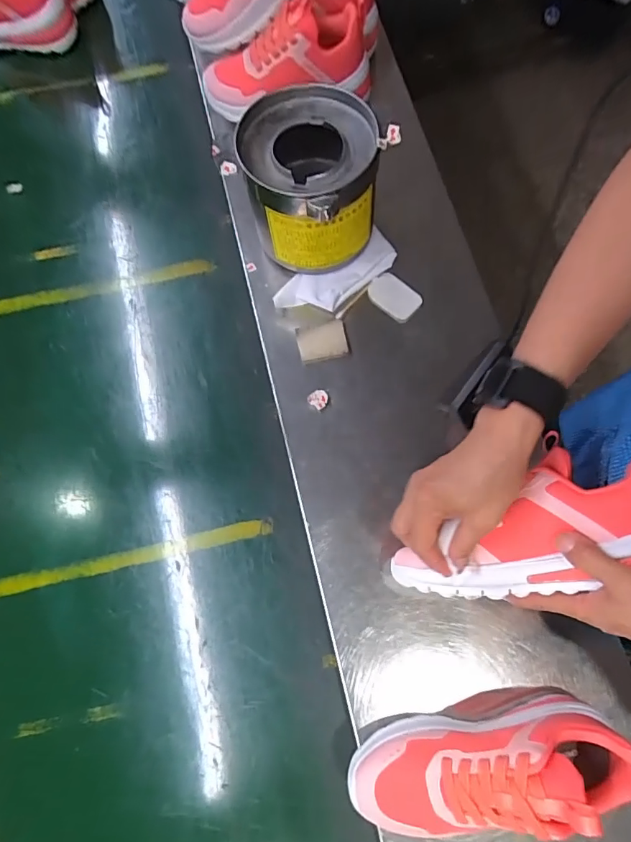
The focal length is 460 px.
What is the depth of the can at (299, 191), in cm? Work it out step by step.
Edges: (313, 84), (313, 273)
Real span ≈ 20.7 cm
Span in pixels = 273 − 84 = 189 px
Distance = focal length × real span ÷ span in pixels = 460 × 20.7 ÷ 189 = 50.4 cm
